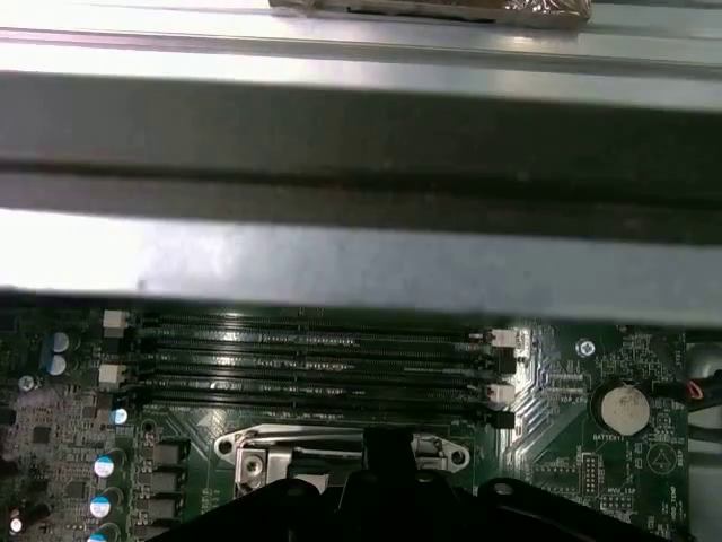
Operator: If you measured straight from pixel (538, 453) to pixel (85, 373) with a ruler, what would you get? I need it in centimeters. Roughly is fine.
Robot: 19 cm
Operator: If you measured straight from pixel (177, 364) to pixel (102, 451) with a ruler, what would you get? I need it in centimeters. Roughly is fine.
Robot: 5 cm
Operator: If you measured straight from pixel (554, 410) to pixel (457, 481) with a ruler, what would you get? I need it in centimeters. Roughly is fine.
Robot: 5 cm
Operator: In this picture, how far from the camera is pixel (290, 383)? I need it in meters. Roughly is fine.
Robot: 0.18 m
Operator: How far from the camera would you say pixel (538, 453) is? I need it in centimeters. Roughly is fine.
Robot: 18 cm
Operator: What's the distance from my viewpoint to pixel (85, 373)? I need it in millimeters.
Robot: 181 mm
